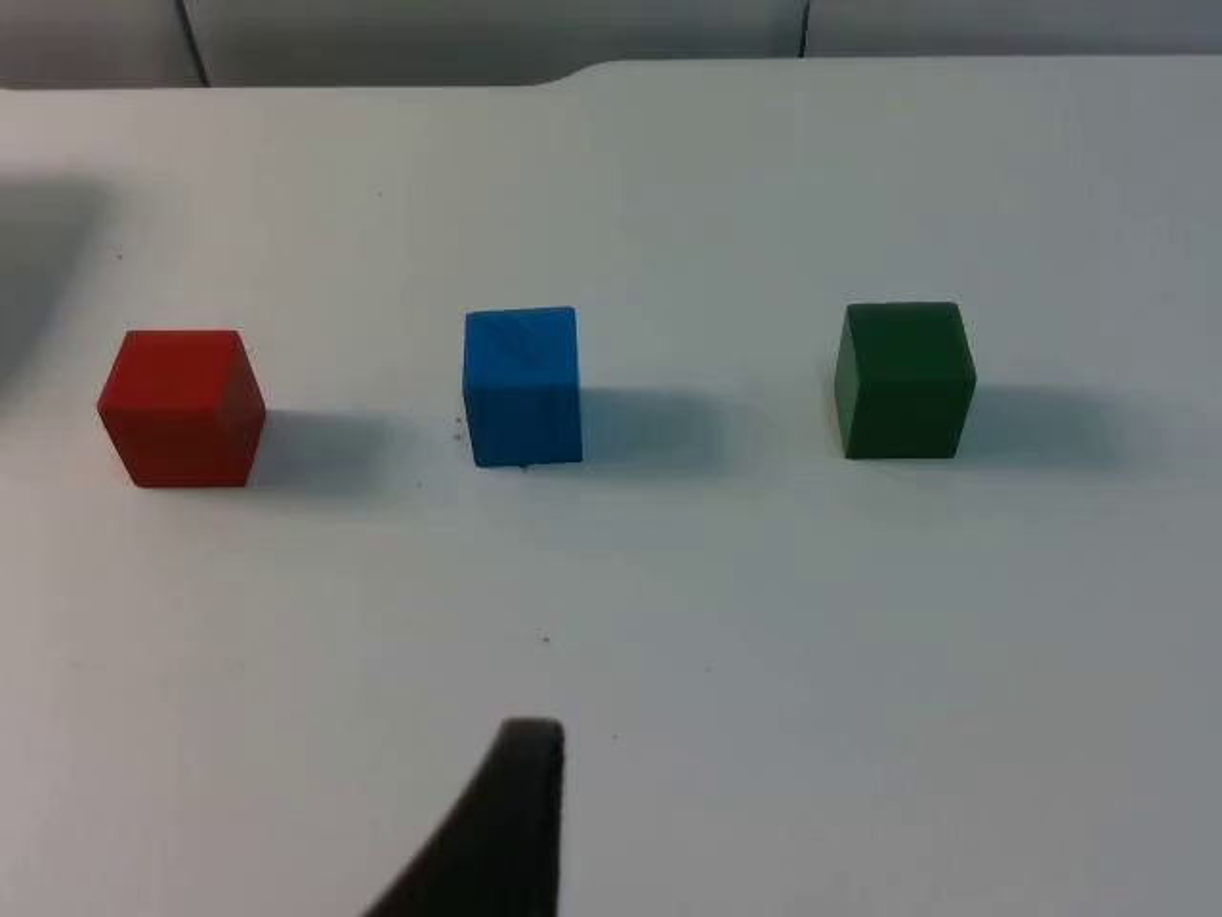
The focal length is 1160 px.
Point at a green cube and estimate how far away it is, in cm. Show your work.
Location: (904, 377)
Edge pixels: (905, 302), (905, 457)
Apparent size = 457 - 302 = 155 px
Physical size ~ 6.9 cm
Depth = focal length * physical size / apparent size = 1160 * 6.9 / 155 = 51.6 cm
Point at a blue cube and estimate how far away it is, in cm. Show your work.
Location: (524, 384)
Edge pixels: (518, 310), (524, 466)
Apparent size = sqrt((524 - 518)**2 + (466 - 310)**2) = 156 px
Physical size ~ 7.0 cm
Depth = focal length * physical size / apparent size = 1160 * 7.0 / 156 = 52.1 cm
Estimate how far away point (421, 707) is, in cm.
44.9
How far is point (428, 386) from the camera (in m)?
0.567
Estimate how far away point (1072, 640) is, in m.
0.461
